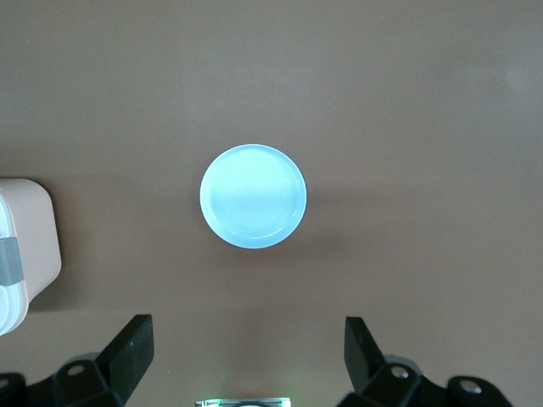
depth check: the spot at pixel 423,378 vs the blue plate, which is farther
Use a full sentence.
From the camera's viewpoint, the farther of the spot at pixel 423,378 and the blue plate is the blue plate.
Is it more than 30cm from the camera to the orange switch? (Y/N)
I can't see the orange switch here.
